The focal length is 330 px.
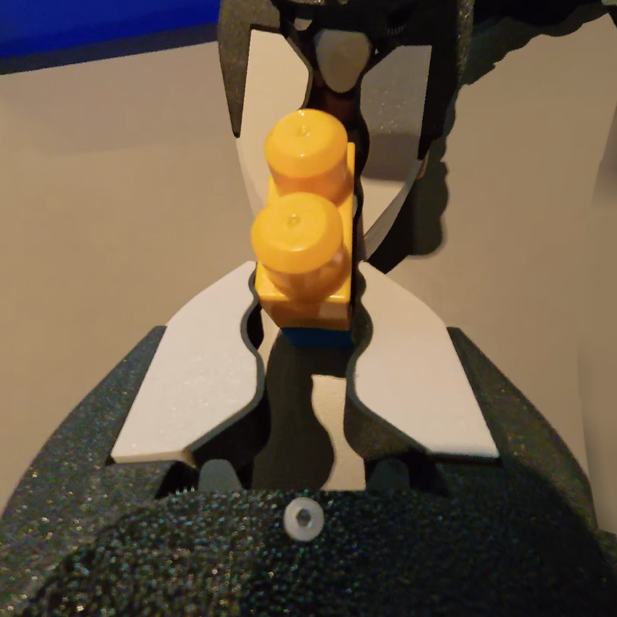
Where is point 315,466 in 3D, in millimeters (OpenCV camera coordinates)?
(3, 74, 159)

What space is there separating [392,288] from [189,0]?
31.1 centimetres

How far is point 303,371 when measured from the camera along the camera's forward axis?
0.174 metres

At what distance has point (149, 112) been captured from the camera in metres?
0.253

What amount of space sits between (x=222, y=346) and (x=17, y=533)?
0.158 feet

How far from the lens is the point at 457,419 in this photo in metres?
0.071

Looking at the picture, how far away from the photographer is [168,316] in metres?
0.194

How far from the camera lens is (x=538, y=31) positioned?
8.86 inches

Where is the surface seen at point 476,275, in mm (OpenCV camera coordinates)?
(90, -18, 177)

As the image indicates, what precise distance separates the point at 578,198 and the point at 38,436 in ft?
1.063

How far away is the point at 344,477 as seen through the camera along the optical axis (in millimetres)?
155

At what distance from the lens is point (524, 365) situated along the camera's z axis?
16.0 centimetres

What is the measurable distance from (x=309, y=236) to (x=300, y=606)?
0.072 meters

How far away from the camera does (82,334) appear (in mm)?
198

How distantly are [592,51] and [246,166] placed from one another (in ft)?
0.819

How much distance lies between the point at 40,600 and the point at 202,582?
0.020m

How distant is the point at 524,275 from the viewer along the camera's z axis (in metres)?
0.173

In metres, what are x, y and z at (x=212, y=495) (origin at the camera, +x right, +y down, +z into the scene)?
(-0.015, 0.030, 0.054)
